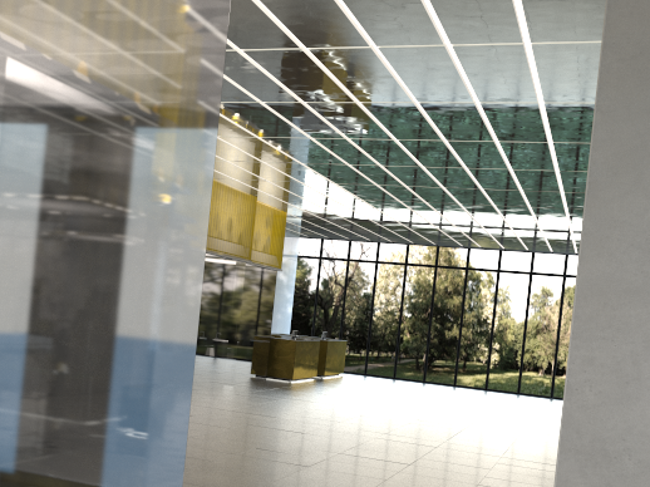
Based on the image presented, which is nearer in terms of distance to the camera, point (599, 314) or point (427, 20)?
point (599, 314)

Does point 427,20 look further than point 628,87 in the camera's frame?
Yes

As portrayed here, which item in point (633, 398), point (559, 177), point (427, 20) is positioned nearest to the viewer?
point (633, 398)

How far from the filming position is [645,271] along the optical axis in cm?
965

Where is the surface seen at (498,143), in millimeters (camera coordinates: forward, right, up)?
(21954, 3015, 1809)

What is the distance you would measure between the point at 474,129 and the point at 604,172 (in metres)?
10.6

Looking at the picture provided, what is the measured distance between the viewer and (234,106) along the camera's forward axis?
62.4 ft

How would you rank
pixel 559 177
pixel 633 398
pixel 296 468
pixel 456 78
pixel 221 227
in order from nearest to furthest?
pixel 633 398
pixel 456 78
pixel 296 468
pixel 559 177
pixel 221 227

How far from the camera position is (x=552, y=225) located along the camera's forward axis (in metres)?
36.6

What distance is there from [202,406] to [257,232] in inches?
418

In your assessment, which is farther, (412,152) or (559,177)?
(559,177)

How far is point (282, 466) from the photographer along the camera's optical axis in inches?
693

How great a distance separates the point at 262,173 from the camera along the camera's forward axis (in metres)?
28.3

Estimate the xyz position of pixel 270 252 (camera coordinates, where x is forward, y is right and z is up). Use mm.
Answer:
(37392, -1826, -316)

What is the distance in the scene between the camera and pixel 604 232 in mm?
9741

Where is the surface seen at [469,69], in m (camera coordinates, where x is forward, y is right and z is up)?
(15.64, 1.79, 2.28)

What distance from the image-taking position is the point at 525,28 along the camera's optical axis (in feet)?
44.9

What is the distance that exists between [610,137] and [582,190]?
1816cm

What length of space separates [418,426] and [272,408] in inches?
136

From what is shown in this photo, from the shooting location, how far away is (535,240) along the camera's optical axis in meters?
42.8

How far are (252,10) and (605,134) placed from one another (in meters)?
4.69

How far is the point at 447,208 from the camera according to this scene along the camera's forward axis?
33.9 metres

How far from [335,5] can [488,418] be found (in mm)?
22314
